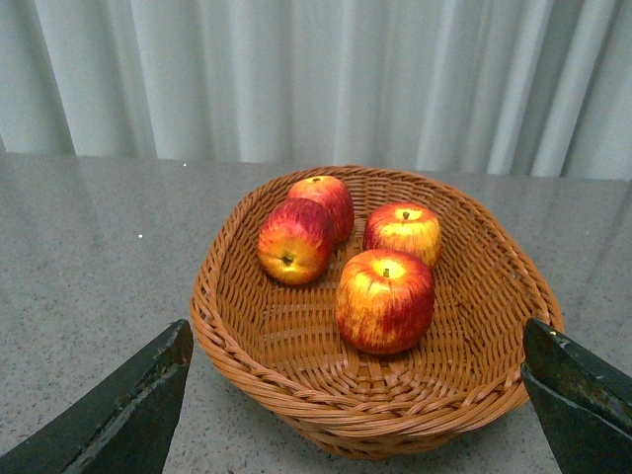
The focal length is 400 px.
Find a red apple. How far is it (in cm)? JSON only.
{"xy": [326, 190], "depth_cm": 37.8}
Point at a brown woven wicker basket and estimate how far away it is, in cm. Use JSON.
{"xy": [269, 335], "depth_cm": 29.5}
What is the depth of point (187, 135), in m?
0.69
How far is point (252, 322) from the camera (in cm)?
29.7
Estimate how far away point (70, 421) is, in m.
0.07
